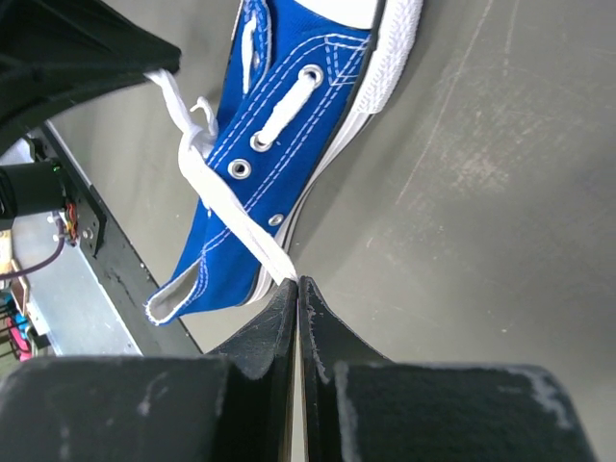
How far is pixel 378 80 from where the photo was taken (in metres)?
0.159

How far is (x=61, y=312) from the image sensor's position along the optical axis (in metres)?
0.667

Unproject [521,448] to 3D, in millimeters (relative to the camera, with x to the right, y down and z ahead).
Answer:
(17, 17, 29)

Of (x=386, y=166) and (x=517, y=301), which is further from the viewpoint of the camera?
(x=386, y=166)

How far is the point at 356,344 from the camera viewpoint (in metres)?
0.085

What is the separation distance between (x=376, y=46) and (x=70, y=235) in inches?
20.15

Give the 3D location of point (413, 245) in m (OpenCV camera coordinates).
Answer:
(0.054, 0.006, 0.194)

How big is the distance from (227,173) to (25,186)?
15.50 inches

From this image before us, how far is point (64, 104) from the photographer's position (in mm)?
209

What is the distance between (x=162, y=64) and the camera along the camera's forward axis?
0.225 m

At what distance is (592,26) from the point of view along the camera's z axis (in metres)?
0.128

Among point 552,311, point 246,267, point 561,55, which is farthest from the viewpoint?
point 246,267

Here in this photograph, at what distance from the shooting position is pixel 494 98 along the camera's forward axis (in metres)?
0.152

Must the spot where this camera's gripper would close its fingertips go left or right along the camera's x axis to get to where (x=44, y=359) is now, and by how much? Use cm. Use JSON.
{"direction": "left", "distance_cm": 2.1}

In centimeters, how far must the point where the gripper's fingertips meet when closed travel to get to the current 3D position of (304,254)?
9.8

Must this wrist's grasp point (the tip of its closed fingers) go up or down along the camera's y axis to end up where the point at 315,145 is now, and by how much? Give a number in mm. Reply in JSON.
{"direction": "up", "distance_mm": 60}

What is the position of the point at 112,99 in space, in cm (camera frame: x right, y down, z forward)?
(-18.7, -12.9, 35.8)

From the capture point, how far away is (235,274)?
0.717ft

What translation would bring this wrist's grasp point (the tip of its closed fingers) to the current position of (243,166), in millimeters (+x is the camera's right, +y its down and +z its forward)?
(-25, -50, 19)

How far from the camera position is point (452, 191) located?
17.4 cm

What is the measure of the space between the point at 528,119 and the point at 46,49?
23.3 cm

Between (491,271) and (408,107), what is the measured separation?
0.085 meters

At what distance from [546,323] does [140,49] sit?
25.7cm

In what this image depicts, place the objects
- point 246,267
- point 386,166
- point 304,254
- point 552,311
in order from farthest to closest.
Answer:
point 304,254, point 246,267, point 386,166, point 552,311

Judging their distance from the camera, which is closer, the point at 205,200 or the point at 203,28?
the point at 205,200

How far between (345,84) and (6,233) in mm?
862
